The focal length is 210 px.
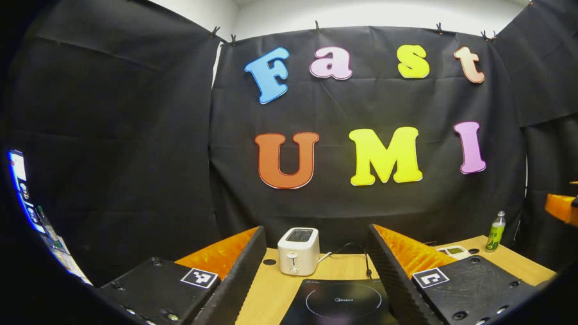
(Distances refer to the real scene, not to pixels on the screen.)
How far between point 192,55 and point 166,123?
483mm

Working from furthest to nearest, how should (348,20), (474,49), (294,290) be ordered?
(348,20), (474,49), (294,290)

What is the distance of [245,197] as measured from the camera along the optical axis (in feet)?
3.269

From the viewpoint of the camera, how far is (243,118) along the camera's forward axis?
1.025 m

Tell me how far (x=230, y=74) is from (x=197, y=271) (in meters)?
1.223

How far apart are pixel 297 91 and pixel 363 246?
929mm

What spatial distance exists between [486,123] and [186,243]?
1649mm

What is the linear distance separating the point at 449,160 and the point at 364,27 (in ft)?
3.241

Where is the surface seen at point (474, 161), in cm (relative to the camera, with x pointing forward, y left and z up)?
(69.4, -88.8, -3.1)

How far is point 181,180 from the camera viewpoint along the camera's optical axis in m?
0.870

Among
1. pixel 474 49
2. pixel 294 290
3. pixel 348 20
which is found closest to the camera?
pixel 294 290

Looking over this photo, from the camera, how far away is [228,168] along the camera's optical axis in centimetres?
101.6

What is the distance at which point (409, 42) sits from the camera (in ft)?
2.750

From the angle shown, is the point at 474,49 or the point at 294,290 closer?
the point at 294,290

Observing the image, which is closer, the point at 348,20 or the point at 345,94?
the point at 345,94

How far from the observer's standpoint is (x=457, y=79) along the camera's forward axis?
746 millimetres

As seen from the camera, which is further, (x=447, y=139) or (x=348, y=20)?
(x=348, y=20)

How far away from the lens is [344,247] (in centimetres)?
88.9

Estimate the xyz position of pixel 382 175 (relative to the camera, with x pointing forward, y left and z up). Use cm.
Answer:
(88.3, -42.9, -8.0)

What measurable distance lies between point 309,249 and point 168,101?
3.085ft

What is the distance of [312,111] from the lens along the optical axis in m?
0.961

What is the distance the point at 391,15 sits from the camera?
3.140 feet

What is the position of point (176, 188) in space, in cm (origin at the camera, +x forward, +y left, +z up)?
(84.5, 52.4, -15.0)
